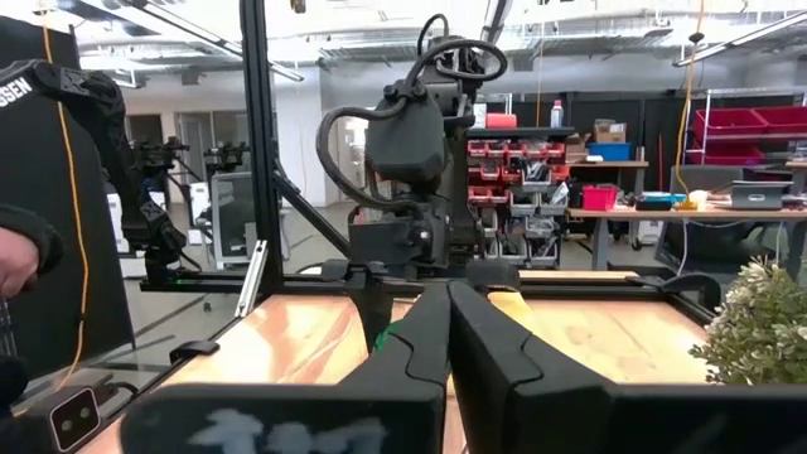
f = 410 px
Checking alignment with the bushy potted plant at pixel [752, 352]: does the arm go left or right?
right

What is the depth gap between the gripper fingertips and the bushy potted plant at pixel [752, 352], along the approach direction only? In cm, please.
12.5

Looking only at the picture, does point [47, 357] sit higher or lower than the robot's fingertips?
lower

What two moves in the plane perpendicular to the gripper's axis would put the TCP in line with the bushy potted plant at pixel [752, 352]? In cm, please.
right by 21.7; down by 11.4

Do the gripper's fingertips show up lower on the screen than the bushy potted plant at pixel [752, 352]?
no

